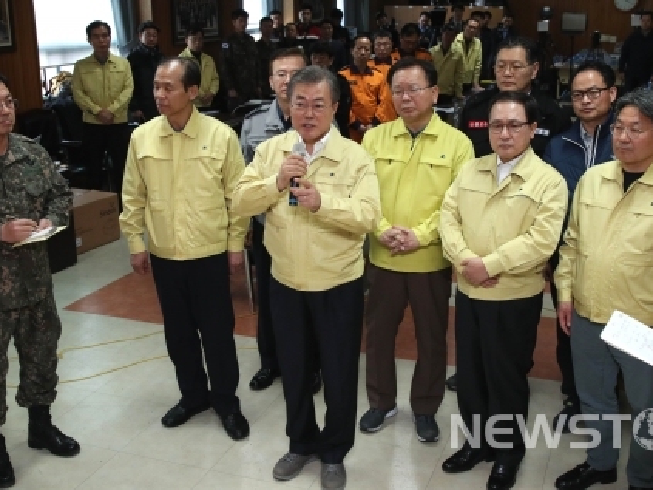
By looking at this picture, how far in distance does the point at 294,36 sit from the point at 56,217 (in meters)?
7.60

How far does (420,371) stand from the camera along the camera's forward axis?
3203 millimetres

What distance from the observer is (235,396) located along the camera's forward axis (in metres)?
3.34

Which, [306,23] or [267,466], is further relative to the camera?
[306,23]

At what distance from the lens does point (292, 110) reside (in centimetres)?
261

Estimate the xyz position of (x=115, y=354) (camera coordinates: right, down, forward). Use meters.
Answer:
(-1.15, 0.60, 4.11)

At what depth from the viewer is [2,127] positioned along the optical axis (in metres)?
2.74

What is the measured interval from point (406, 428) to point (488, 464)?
0.41 m

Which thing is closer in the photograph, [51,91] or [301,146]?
[301,146]

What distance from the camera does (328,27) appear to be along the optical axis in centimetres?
1048

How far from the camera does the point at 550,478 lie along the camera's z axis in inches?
116

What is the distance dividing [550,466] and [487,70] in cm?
971

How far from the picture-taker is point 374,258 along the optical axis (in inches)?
123

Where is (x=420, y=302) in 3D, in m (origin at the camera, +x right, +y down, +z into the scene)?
(0.39, 0.23, 3.09)

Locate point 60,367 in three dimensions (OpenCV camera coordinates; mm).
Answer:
(-1395, 640, 3964)

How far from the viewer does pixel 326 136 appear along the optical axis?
8.84 feet

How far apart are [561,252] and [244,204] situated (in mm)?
1165

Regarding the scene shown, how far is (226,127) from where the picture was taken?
3127 millimetres

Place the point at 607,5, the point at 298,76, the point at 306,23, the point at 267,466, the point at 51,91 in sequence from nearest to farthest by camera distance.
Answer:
the point at 298,76 → the point at 267,466 → the point at 51,91 → the point at 306,23 → the point at 607,5

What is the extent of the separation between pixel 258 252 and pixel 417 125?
1.04 metres

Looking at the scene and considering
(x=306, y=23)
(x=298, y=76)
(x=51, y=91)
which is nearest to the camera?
(x=298, y=76)

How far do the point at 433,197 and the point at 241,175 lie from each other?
0.76 m

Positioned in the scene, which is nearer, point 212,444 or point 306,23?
point 212,444
